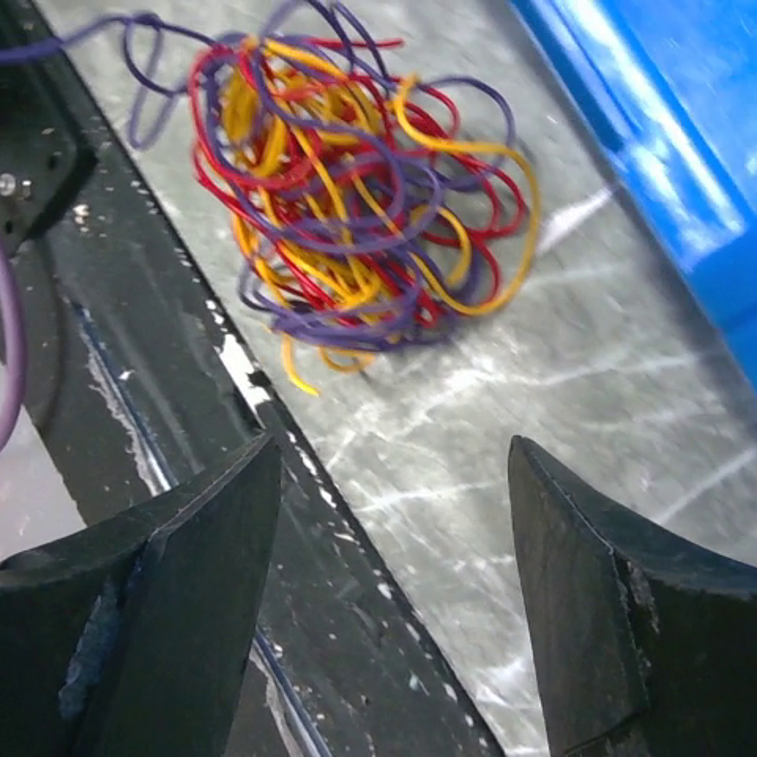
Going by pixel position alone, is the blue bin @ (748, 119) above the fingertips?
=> yes
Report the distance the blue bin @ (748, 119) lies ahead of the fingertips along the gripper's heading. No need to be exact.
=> 7 cm
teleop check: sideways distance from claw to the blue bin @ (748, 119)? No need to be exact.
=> right: 9 cm
